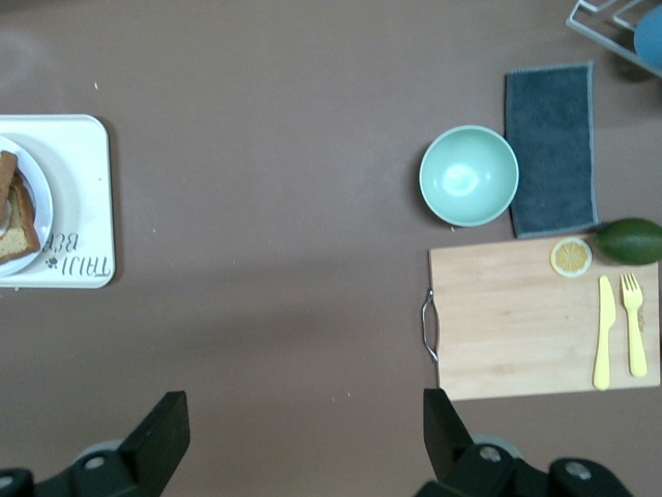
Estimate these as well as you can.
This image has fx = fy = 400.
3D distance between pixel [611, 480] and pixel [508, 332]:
55.0 cm
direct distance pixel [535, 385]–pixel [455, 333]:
14.7 cm
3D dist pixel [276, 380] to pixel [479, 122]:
50.0 cm
